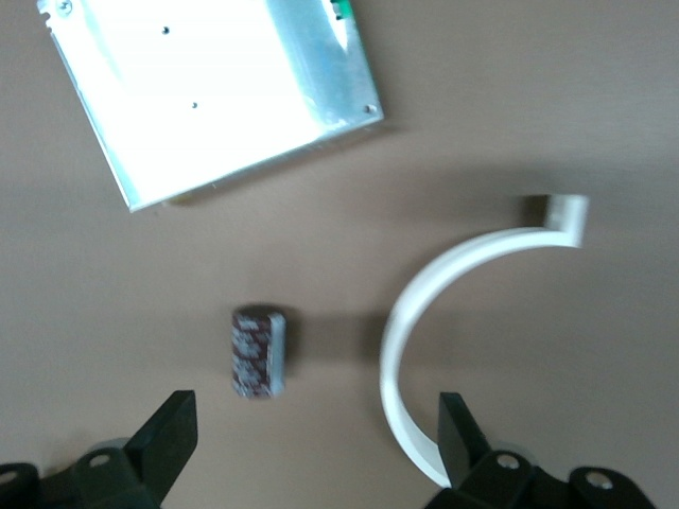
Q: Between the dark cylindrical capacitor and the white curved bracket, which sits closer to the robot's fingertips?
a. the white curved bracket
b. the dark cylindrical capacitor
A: b
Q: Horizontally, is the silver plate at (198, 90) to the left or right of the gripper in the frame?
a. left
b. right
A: a
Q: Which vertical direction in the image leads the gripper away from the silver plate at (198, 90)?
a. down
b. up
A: a
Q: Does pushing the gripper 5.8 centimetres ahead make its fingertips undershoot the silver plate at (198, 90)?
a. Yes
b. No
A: b
